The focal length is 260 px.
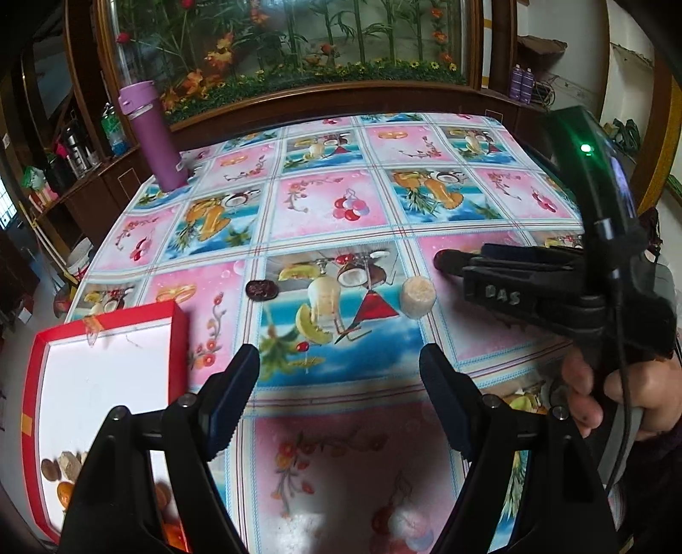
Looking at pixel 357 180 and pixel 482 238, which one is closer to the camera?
pixel 482 238

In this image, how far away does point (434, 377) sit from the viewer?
9.6 centimetres

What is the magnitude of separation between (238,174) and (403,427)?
406mm

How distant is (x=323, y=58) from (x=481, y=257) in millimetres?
1246

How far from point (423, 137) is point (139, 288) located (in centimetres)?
49.0

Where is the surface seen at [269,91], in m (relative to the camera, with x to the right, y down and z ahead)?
(-0.317, -0.873, 0.948)

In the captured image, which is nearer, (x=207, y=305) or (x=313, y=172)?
(x=207, y=305)

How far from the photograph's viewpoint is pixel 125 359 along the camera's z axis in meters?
0.176

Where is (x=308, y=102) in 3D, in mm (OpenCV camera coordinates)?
(-130, -783, 956)

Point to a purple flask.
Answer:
(151,134)

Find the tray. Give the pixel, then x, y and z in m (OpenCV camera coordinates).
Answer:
[179,337], at (-0.127, 0.045, 0.179)

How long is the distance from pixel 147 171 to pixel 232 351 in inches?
55.34

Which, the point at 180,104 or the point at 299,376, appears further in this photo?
the point at 180,104

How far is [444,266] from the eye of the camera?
7.79 inches

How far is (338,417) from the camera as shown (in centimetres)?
15.2

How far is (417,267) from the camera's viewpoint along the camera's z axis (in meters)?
0.223

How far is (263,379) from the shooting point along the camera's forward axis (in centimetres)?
17.2

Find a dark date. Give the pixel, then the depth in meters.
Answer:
[261, 289], 0.207 meters

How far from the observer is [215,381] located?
0.279 feet

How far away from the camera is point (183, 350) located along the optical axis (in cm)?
17.9
